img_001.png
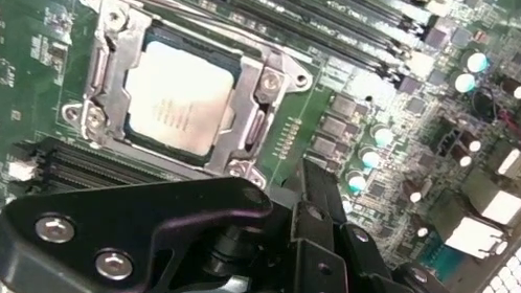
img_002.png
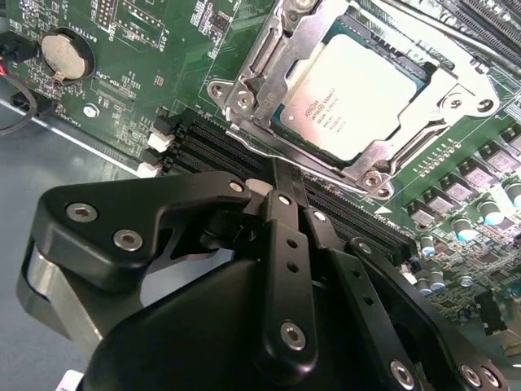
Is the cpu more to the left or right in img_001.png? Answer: left
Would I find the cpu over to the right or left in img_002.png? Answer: right
